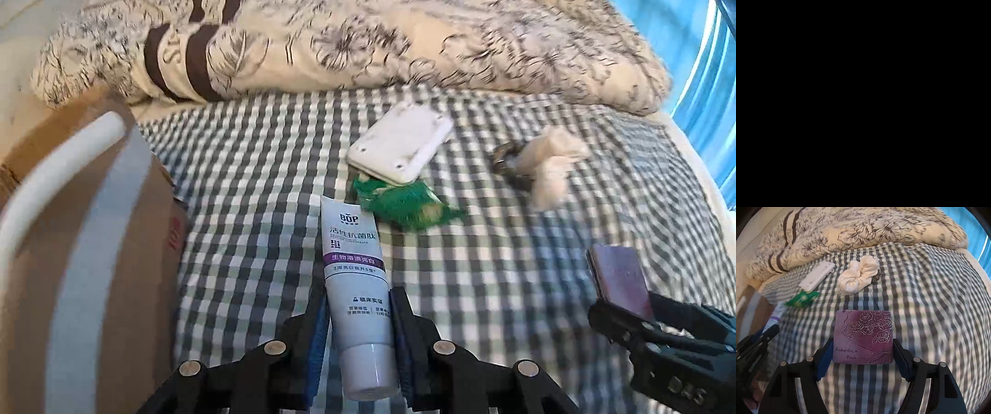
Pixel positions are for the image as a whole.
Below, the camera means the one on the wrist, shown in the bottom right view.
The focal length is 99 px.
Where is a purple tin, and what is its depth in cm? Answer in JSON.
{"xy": [863, 337], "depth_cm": 10.6}
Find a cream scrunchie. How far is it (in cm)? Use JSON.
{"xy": [859, 278], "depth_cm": 16.2}
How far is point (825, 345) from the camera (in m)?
0.093
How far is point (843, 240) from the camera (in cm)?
23.7
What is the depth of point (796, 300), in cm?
17.6
